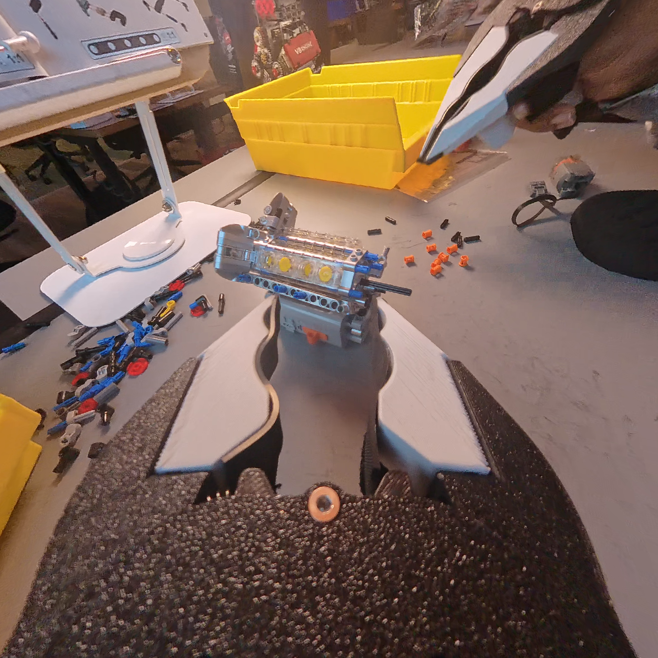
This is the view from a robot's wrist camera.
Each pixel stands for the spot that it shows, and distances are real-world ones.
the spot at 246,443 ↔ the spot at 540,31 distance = 319 mm.
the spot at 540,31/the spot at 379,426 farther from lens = The spot at 540,31.
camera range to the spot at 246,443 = 67 mm.
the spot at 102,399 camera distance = 212 mm.
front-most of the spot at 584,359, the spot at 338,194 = The spot at 584,359.
